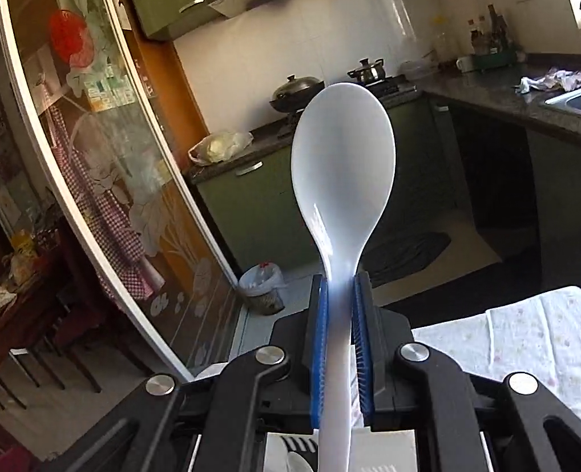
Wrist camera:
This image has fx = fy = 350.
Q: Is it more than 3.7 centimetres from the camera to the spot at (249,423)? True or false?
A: True
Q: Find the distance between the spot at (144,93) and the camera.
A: 156 centimetres
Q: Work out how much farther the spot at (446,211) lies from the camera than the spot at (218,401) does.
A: 176 centimetres
